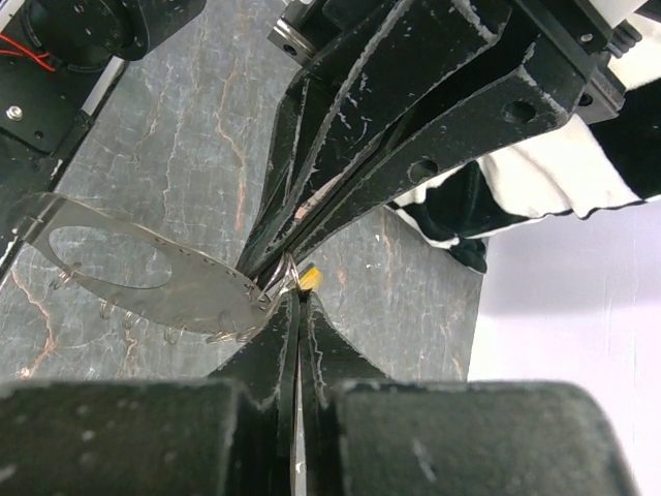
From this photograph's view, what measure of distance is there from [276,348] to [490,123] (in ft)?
0.262

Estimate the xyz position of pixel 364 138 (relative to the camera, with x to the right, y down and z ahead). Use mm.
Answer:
(10, -32, 132)

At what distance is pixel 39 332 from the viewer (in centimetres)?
32.5

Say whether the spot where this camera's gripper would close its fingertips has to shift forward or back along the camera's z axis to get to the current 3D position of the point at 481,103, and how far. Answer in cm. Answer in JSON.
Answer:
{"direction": "back", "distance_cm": 3.4}

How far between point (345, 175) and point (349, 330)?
46.0cm

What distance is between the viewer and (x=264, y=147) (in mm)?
502

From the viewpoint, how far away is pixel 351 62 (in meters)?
0.145

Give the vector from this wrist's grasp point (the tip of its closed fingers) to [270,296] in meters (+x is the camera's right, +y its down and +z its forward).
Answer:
(-0.012, 0.001, 0.016)

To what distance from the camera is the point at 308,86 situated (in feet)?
0.530

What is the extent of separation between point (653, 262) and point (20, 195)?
85.1 centimetres

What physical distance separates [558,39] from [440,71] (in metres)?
0.027

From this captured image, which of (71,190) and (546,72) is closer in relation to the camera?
(546,72)

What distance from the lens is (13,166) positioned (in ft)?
1.048

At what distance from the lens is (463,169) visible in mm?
548

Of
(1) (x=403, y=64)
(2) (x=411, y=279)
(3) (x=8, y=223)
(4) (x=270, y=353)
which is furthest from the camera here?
(2) (x=411, y=279)

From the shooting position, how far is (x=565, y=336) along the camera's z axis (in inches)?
29.78

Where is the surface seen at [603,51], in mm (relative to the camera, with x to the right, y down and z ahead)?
(71, -51, 120)

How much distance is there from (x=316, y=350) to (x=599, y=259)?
2.712 ft

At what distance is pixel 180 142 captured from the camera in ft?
1.397

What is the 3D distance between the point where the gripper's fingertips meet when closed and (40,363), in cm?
28.2

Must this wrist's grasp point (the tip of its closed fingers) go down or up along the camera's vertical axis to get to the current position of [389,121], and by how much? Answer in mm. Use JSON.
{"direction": "up", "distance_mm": 53}

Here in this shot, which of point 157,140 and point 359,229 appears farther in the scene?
point 359,229

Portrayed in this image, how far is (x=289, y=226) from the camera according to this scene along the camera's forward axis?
15.1cm

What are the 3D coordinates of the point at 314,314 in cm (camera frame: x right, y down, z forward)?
(-0.4, 1.8, 11.8)

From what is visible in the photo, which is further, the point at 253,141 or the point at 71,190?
the point at 253,141

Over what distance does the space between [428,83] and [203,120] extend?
0.377 meters

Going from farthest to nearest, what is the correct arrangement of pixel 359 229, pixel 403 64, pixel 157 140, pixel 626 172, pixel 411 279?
pixel 411 279 > pixel 359 229 > pixel 626 172 > pixel 157 140 > pixel 403 64
